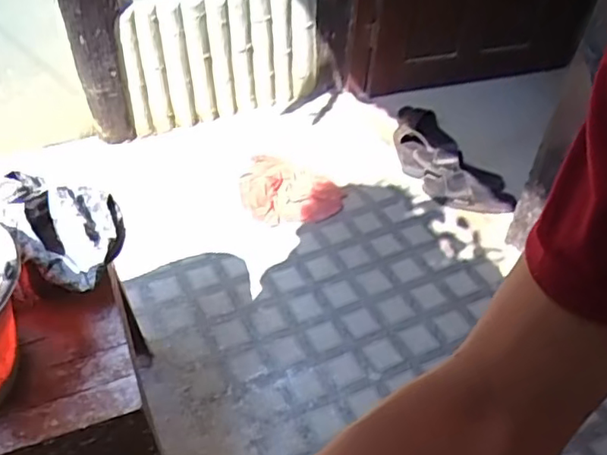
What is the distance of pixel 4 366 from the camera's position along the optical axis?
0.767 meters

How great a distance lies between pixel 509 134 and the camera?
1936 mm

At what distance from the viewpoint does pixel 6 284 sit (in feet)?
2.256

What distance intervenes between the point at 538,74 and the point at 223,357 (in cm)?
146.7

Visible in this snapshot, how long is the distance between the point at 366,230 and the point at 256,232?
1.032ft

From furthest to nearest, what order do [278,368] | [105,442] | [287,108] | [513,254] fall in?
[287,108], [513,254], [278,368], [105,442]

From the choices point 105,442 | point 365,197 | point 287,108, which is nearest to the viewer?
point 105,442

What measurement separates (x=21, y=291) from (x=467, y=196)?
128.8cm

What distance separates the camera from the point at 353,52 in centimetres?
200.5

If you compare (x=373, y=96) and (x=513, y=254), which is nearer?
(x=513, y=254)

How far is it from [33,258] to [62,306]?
103 millimetres

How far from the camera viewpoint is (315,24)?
187.5 centimetres

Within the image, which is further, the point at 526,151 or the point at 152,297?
the point at 526,151

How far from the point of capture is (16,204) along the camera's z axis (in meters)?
0.824

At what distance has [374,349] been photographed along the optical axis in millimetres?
1433

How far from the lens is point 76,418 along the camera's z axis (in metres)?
0.779

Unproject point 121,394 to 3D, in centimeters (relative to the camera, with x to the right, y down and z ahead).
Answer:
(-24.7, 22.8, 81.3)

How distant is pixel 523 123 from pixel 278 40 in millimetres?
810

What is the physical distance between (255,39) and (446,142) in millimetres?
678

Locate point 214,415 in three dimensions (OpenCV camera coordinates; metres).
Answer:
(-0.192, 0.406, 1.297)

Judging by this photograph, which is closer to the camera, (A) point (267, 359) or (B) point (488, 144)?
(A) point (267, 359)

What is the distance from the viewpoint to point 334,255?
65.78 inches

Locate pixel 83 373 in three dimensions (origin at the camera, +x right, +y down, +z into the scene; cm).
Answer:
(-30.6, 20.4, 82.8)
